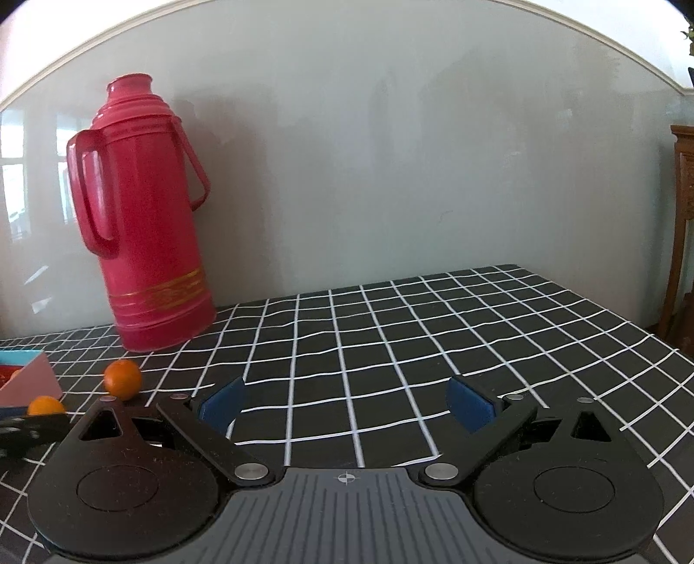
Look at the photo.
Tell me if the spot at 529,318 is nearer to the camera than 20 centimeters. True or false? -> false
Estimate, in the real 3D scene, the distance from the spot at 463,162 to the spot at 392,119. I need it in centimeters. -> about 13.4 centimeters
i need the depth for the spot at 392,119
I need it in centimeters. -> about 43.9 centimeters
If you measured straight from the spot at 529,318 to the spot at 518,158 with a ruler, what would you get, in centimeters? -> about 32.1 centimeters
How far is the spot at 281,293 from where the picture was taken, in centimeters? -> about 50.1 centimeters
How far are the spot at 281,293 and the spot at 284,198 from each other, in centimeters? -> about 14.7 centimeters
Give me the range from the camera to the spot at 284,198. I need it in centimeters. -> about 46.0 centimeters
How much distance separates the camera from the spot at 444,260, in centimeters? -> about 51.5 centimeters
